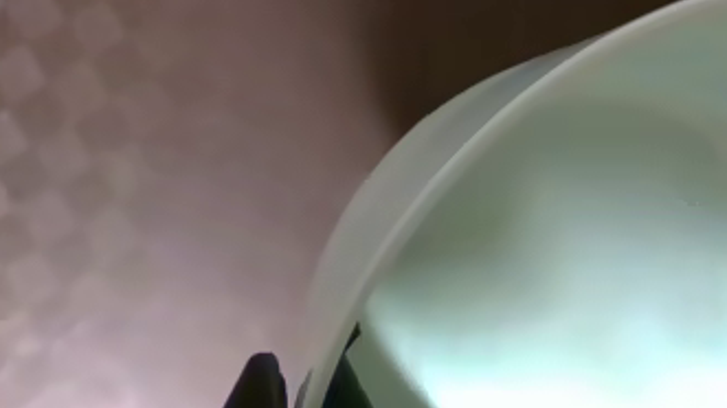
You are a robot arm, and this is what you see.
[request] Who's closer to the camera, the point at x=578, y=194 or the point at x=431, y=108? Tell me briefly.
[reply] It's the point at x=578, y=194.
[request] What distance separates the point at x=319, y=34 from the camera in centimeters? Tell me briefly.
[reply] I'd estimate 19cm.
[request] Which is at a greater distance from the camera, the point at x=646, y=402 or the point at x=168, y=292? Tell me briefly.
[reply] The point at x=168, y=292 is further away.
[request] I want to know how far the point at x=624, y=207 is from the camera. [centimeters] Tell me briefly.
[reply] About 15cm from the camera.
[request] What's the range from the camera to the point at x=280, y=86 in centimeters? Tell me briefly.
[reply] Around 19cm.
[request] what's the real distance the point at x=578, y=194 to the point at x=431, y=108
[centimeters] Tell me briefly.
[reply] Looks like 6cm.
